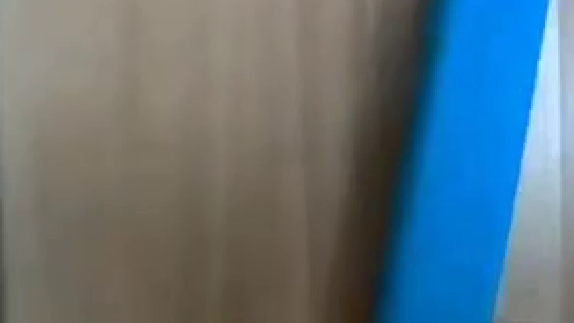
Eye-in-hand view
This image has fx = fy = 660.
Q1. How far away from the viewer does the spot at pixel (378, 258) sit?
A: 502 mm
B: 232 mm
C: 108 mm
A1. C: 108 mm

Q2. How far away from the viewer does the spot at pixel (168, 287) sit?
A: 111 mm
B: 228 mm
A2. A: 111 mm

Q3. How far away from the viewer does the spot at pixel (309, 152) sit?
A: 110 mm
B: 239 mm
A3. A: 110 mm

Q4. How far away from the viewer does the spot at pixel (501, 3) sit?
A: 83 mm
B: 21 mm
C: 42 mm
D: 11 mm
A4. A: 83 mm

